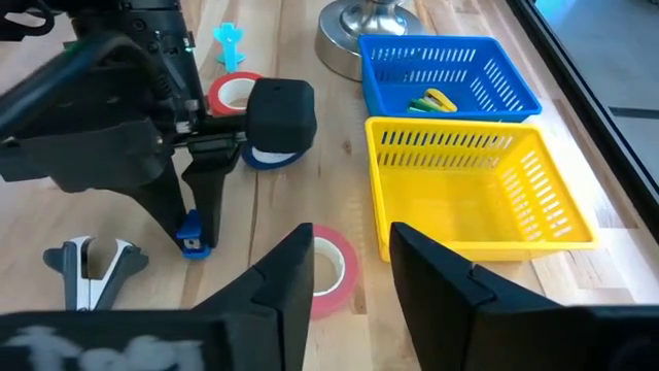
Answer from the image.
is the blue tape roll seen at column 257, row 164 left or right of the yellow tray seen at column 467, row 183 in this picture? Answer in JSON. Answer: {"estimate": "left"}
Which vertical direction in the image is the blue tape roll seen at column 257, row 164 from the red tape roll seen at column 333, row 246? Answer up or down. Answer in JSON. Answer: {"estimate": "up"}
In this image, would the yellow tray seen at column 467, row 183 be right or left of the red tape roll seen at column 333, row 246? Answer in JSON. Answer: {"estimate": "right"}
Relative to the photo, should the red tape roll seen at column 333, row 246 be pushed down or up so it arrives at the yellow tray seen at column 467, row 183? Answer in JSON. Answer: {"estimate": "up"}
